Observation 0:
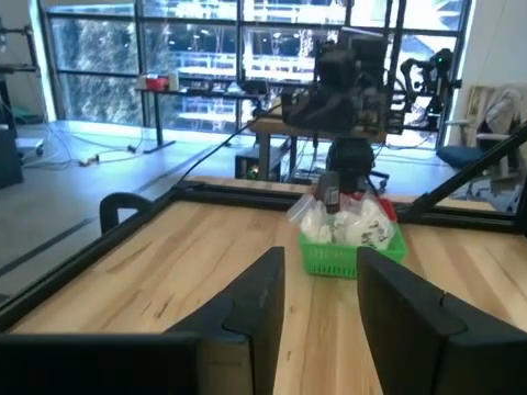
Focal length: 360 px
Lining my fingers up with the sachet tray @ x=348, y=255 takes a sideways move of 6.6 centimetres right.
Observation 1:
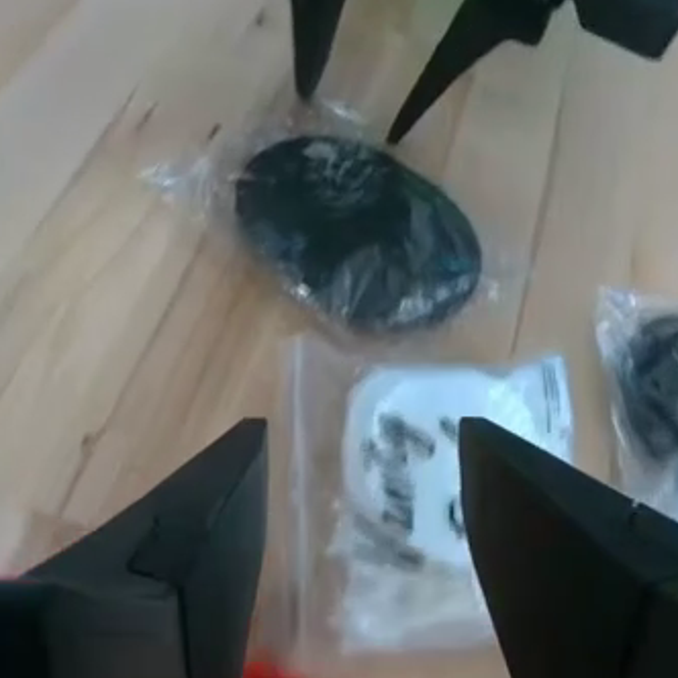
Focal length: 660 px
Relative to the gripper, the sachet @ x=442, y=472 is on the right.
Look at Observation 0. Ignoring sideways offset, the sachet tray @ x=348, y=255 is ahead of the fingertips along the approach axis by 34.8 centimetres.
